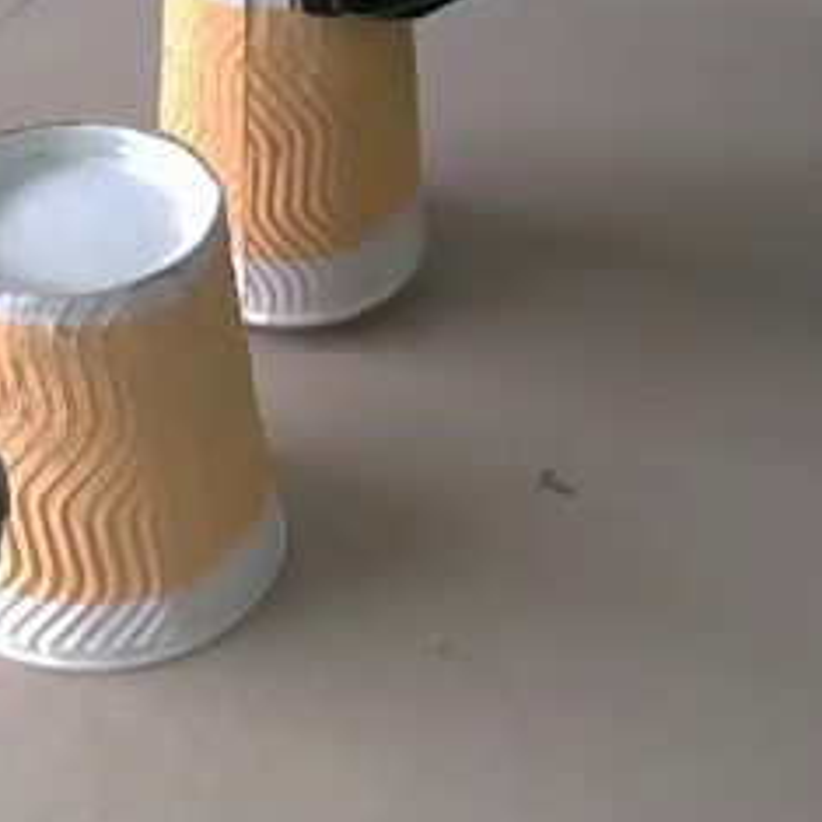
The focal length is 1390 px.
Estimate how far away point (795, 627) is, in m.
0.277
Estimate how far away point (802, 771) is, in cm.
25.3
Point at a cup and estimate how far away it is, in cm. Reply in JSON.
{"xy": [85, 355], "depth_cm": 22.4}
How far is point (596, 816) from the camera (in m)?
0.245
